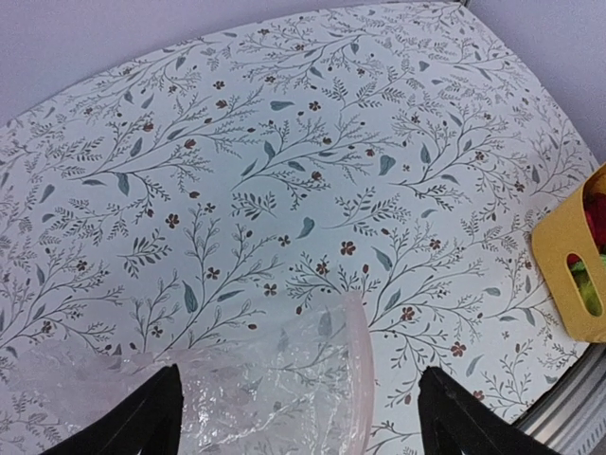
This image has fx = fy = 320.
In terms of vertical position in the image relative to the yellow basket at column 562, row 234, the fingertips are further down.
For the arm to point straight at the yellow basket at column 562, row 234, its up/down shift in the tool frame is 4.7 centimeters down.
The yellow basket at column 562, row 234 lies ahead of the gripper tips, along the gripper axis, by 19.0 centimeters.
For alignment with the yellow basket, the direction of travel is right.
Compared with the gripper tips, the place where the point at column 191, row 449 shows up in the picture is lower.
